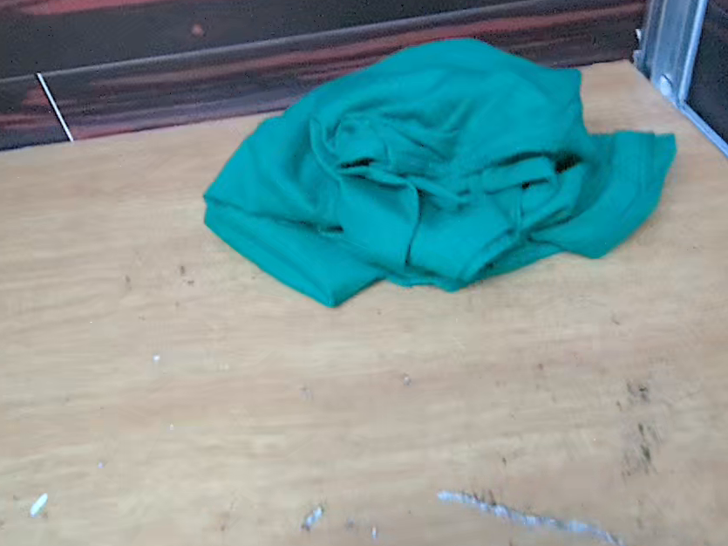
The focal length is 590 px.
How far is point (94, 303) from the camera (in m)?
0.315
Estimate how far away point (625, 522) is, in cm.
19.5
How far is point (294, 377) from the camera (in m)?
0.259
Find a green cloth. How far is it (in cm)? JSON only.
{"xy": [435, 172], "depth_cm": 29.2}
